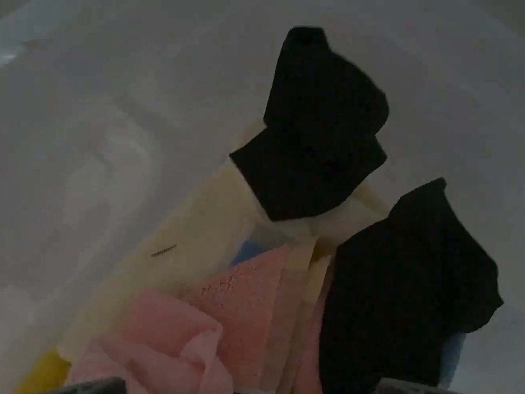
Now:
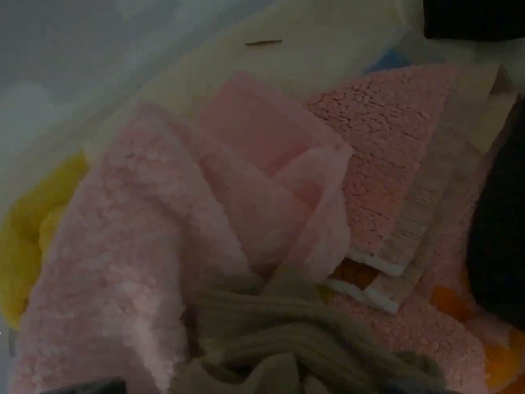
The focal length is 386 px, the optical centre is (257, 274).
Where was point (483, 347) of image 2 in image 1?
out of view
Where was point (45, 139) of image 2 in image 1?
[25, 332]
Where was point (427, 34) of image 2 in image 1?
[272, 219]
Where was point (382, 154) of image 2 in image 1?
[246, 322]
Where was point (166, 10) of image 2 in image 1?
[96, 218]
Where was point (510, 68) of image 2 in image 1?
[334, 228]
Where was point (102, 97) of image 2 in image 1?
[61, 294]
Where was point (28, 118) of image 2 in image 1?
[10, 319]
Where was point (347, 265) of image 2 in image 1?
out of view
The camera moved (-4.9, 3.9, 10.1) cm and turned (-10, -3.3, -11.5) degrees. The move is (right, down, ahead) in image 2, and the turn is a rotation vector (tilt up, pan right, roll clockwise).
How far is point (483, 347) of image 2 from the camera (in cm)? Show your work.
Same point in image 1: out of view, so can't triangulate
Depth by eye: about 15.7 cm
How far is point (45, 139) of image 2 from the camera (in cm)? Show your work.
Same point in image 1: (25, 332)
Lens distortion: too large to triangulate
Depth by eye: about 22.9 cm
